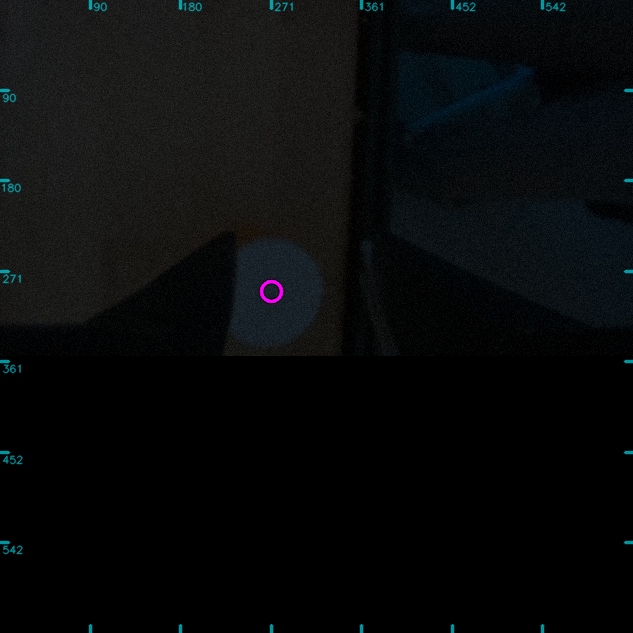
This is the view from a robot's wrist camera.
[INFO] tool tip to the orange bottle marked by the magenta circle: 5.0 centimetres
